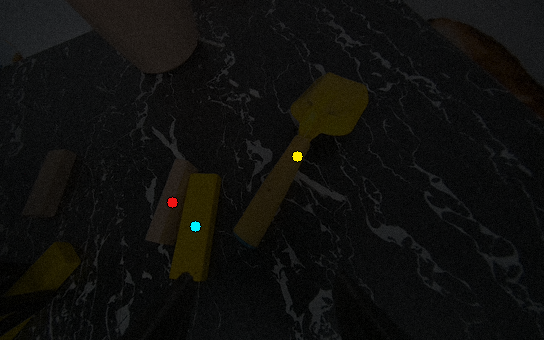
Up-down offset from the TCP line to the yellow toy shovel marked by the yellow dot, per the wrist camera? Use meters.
up by 0.023 m
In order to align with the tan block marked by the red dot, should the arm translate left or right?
left
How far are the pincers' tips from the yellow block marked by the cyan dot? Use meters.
0.101 m
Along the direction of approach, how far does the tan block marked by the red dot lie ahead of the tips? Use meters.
0.084 m
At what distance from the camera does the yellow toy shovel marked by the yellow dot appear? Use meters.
0.171 m
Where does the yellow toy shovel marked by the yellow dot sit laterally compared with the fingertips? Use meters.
right by 0.028 m
